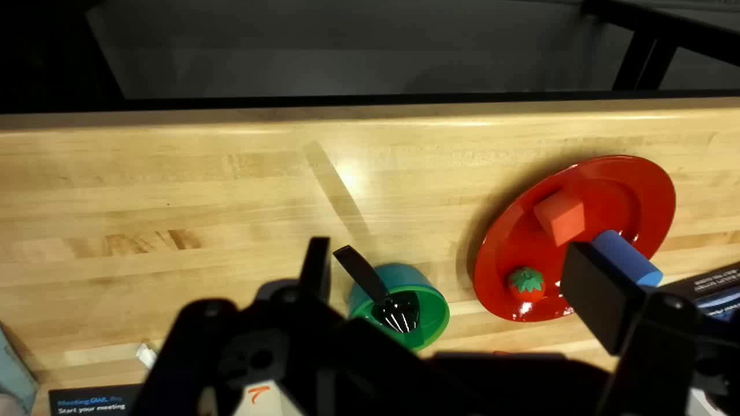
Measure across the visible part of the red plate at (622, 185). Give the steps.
Real size ≈ 25.9 cm
Edges: (480, 300), (664, 171)
Size in the image = √((664 − 480)² + (300 − 171)²) = 225 px
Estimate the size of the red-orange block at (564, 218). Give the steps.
Real size ≈ 5.2 cm
Edges: (550, 195), (575, 235)
Size in the image = √((575 − 550)² + (235 − 195)²) = 47 px
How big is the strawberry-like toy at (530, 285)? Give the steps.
Real size ≈ 4.2 cm
Edges: (509, 285), (544, 285)
Size in the image = 544 − 509 = 35 px
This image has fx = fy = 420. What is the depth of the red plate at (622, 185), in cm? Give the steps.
Distance from the camera = focal length × real size ÷ size in the image = 420 × 25.9 ÷ 225 = 48.3 cm
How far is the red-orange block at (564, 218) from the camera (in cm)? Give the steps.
Distance from the camera = focal length × real size ÷ size in the image = 420 × 5.2 ÷ 47 = 46.5 cm
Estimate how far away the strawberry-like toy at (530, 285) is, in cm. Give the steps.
Distance from the camera = focal length × real size ÷ size in the image = 420 × 4.2 ÷ 35 = 50.4 cm
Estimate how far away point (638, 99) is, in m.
0.461
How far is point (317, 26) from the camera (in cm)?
134.2
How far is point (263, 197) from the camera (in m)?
0.408
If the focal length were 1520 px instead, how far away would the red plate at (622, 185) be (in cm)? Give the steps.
Distance from the camera = focal length × real size ÷ size in the image = 1520 × 25.9 ÷ 225 = 175.0 cm
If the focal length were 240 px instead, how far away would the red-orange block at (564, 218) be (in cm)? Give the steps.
Distance from the camera = focal length × real size ÷ size in the image = 240 × 5.2 ÷ 47 = 26.6 cm
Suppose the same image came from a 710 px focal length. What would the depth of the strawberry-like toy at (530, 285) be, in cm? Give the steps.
Distance from the camera = focal length × real size ÷ size in the image = 710 × 4.2 ÷ 35 = 85.2 cm
